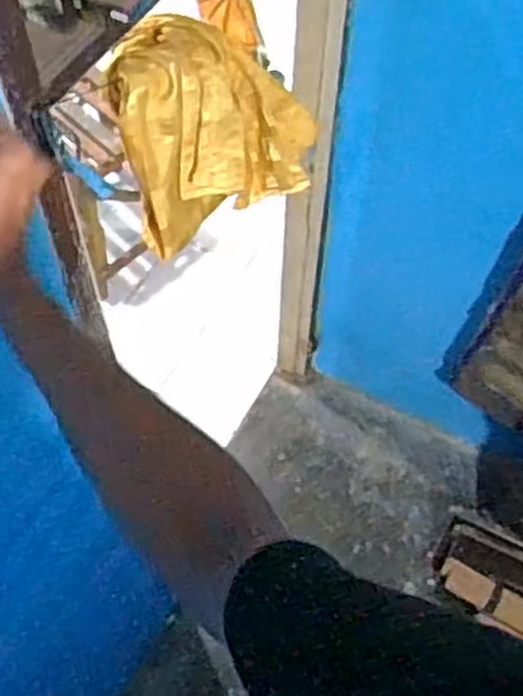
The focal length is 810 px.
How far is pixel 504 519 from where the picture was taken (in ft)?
6.662

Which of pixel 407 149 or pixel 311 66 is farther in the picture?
pixel 407 149

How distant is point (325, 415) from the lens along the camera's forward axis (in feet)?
7.506

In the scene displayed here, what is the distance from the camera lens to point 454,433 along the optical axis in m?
2.226

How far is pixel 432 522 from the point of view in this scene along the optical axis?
2251 millimetres

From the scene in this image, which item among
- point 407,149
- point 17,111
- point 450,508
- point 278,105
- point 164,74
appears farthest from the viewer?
point 450,508

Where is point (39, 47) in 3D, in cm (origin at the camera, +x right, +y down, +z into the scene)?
(-22.6, -30.7, 82.2)

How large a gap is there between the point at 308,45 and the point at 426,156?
0.389 meters

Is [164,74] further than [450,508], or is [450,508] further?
[450,508]

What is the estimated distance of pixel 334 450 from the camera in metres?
2.279

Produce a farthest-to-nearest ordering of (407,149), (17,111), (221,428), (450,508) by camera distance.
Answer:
(221,428) → (450,508) → (407,149) → (17,111)

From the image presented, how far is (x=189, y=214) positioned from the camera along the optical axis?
1.061 metres

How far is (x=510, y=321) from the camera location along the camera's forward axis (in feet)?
5.734

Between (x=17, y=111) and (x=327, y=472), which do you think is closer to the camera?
(x=17, y=111)

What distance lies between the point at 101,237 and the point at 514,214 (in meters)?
1.316

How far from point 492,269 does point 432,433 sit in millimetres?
695

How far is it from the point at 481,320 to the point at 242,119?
99.8 cm

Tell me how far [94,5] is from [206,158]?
24.1 cm

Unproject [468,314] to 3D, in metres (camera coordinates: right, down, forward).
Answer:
(0.477, -0.077, 1.851)

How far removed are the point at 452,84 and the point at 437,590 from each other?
1266 mm

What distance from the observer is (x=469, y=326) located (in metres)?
1.875

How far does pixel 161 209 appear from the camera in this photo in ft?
3.298

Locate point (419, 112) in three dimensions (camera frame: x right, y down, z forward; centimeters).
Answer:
(33.2, -49.6, 167.6)
